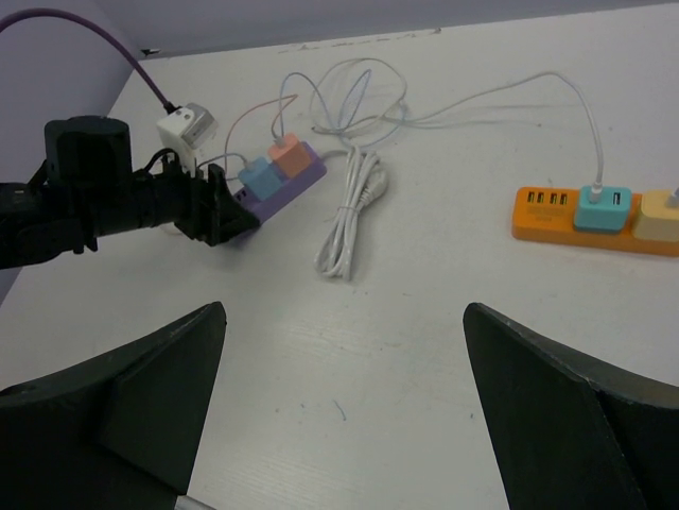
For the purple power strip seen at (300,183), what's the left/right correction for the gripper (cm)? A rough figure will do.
I'd say 6 cm to the left.

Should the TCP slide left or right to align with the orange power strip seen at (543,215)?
Right, that's it.

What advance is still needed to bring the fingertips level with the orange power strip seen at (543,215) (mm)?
Roughly 224 mm ahead of the tips.

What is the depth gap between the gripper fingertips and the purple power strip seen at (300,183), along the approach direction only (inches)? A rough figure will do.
Something like 14 in.

